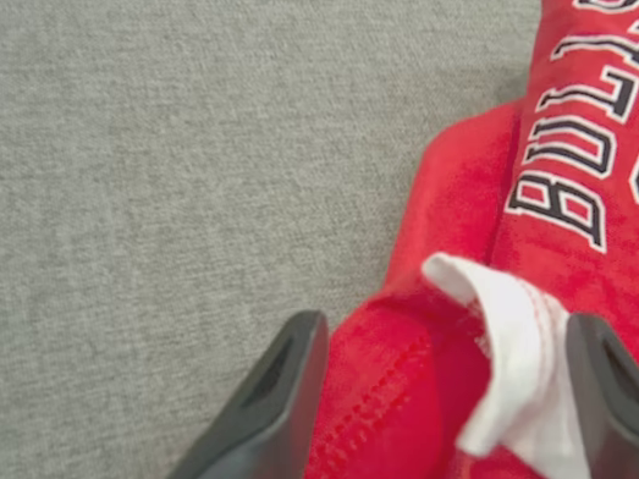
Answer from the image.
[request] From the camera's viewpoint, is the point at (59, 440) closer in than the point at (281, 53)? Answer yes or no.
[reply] Yes
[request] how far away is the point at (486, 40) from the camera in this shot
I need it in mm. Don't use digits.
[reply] One hundred ninety-one millimetres
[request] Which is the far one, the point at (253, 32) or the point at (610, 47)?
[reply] The point at (253, 32)
